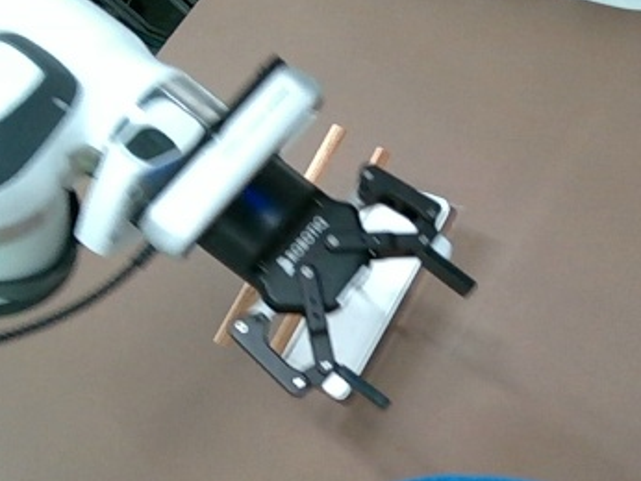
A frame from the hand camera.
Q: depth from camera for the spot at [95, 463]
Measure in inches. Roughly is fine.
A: about 37 in
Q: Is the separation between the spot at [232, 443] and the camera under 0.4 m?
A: no
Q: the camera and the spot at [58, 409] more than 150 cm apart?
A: no
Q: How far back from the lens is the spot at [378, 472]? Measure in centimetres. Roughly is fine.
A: about 69 cm
